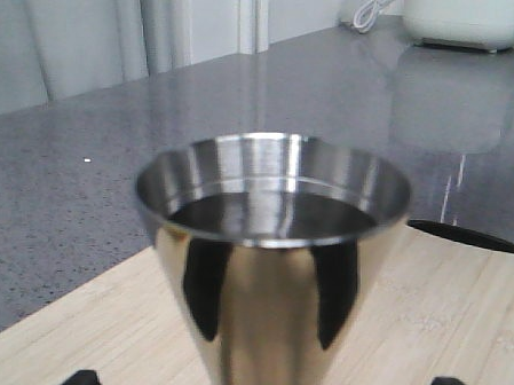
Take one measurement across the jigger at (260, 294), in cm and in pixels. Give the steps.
True span ~ 3.6 cm
Endpoints: (154, 245), (344, 333)
Apparent span = sqrt((344 - 154)**2 + (333 - 245)**2) = 209 px
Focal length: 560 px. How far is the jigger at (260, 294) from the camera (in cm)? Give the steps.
Distance from the camera = focal length * true span / apparent span = 560 * 3.6 / 209 = 9.6 cm
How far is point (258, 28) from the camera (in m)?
0.862
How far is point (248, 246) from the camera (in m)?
0.081
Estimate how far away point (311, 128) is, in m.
0.548
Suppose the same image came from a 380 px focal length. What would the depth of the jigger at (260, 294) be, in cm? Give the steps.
Distance from the camera = focal length * true span / apparent span = 380 * 3.6 / 209 = 6.5 cm
